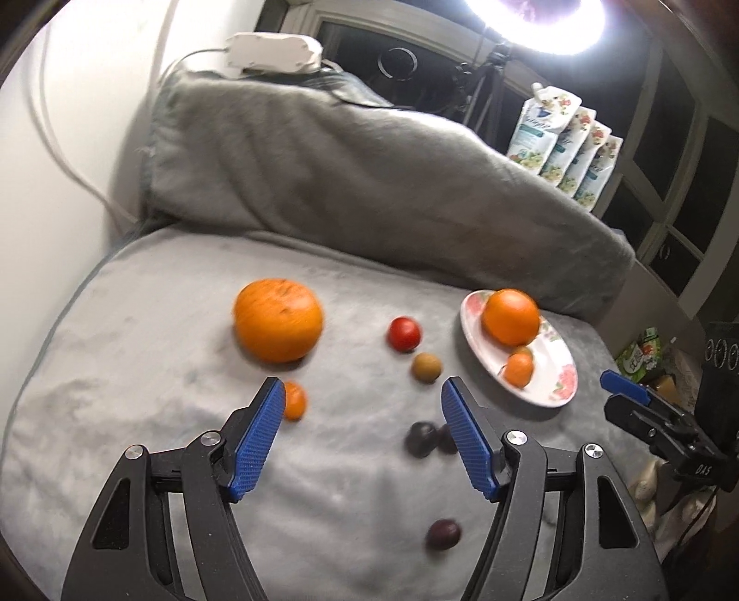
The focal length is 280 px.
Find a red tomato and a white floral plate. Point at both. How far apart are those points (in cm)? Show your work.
Red tomato: pixel (404, 332), depth ≈ 26.2 cm
White floral plate: pixel (553, 387), depth ≈ 27.1 cm
Gap across the image ≈ 19.8 cm
Depth gap = 27.1 − 26.2 = 0.9 cm
Distance = √(gap across the image² + depth gap²) = √(19.8² + 0.9²) = 19.8 cm
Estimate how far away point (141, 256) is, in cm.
24.9
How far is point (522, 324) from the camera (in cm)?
28.7
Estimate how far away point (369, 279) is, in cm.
34.4
